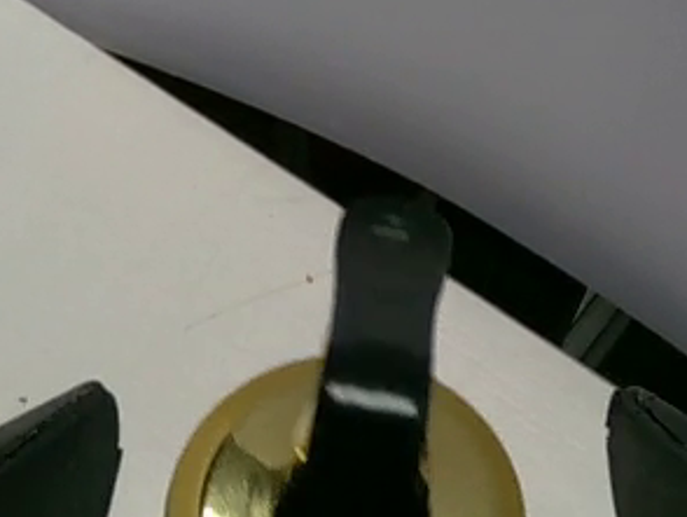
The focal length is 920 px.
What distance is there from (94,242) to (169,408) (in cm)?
9.6

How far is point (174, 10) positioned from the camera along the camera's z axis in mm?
503

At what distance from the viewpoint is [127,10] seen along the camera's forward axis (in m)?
0.53

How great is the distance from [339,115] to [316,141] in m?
0.03

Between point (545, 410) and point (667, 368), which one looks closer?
point (545, 410)

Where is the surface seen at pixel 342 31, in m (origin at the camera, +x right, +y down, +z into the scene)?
(0.000, -0.106, 0.437)

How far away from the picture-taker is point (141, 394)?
1.281 feet

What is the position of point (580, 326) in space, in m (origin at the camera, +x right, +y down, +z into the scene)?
(0.116, 0.033, 0.439)

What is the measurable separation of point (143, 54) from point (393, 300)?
491 millimetres

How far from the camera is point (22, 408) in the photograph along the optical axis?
15.16 inches

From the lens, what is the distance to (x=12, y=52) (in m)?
0.51

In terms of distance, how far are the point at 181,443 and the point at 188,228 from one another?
0.11 metres

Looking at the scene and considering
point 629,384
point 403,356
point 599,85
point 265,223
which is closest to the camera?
point 403,356

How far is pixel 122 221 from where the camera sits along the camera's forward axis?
44.5cm

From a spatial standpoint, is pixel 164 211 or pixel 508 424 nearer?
pixel 508 424

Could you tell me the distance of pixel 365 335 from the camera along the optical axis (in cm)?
7.2

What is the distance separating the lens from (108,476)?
147mm

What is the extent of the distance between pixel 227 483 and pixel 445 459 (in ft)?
0.07

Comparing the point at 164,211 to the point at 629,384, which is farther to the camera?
the point at 164,211

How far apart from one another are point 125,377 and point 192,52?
0.20 m

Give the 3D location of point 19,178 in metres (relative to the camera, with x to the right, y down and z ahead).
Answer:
(-0.157, -0.038, 0.458)

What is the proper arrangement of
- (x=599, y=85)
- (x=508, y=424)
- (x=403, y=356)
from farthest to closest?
(x=508, y=424) → (x=599, y=85) → (x=403, y=356)

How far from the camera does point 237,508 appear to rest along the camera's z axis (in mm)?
83
